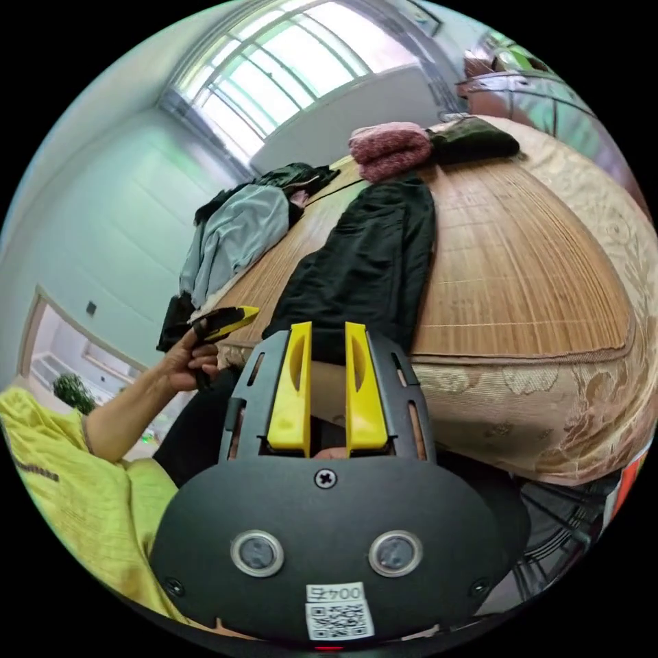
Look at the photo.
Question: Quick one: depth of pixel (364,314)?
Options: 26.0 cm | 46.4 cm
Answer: 26.0 cm

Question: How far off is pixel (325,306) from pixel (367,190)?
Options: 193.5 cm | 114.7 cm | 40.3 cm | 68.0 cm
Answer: 40.3 cm

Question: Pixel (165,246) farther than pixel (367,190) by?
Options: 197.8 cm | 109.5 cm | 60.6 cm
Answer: 109.5 cm

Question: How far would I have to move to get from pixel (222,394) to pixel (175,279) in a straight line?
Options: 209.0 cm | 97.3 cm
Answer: 209.0 cm

